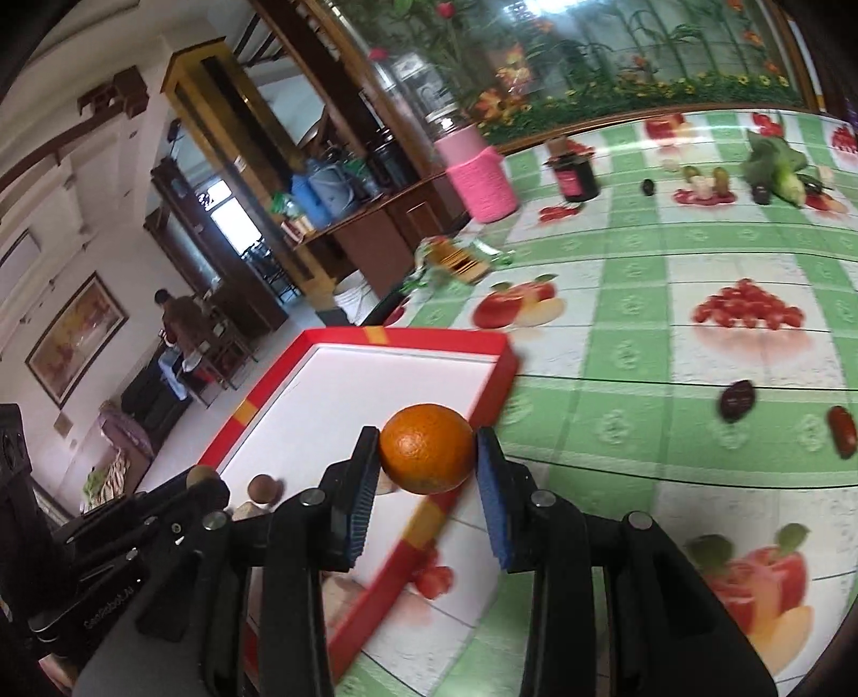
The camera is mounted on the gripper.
the red fruit located at (436,581) vs the orange closest = the orange
the orange width (real) = 32 mm
